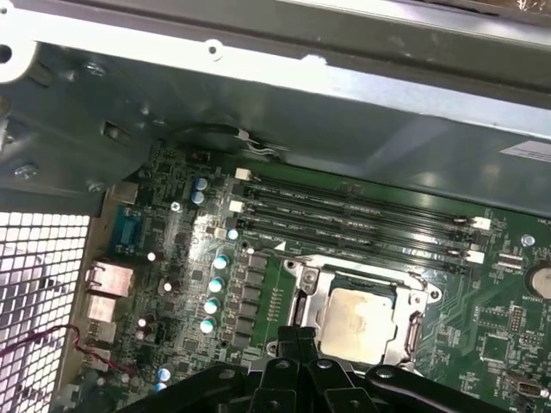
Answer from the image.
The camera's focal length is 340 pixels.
> The glossy green circuit board at 508,344 is how far from the camera?
21.7 centimetres.
> Depth reading at the spot at 424,243?
21.8 centimetres.
> Distance of the spot at 523,62 from the lens?
7.3 centimetres.
> Let me know the depth of the spot at 35,137.
10.6 centimetres.
> Q: distance between the glossy green circuit board at 508,344 and the spot at 35,137?
27.4 centimetres.
